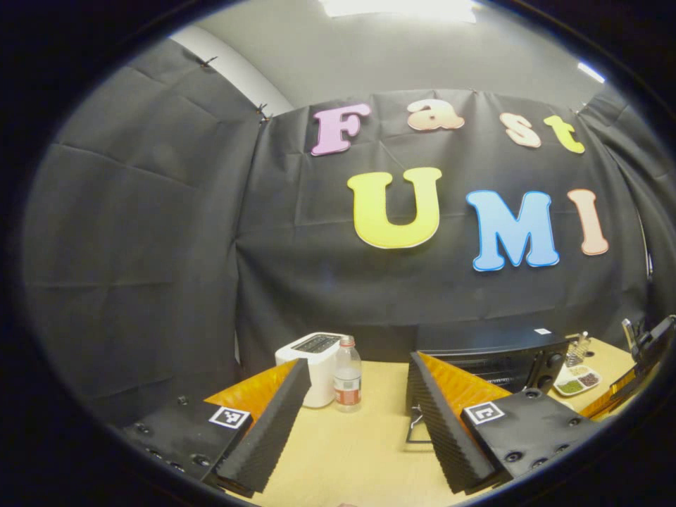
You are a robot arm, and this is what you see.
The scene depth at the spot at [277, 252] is 0.888m.
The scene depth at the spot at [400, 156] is 0.841m.
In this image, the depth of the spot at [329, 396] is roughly 0.467m.
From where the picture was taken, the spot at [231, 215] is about 0.883m away.
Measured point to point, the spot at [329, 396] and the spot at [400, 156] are 0.996m apart.
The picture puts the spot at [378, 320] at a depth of 0.759m.
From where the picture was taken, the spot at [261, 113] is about 1.158m away.
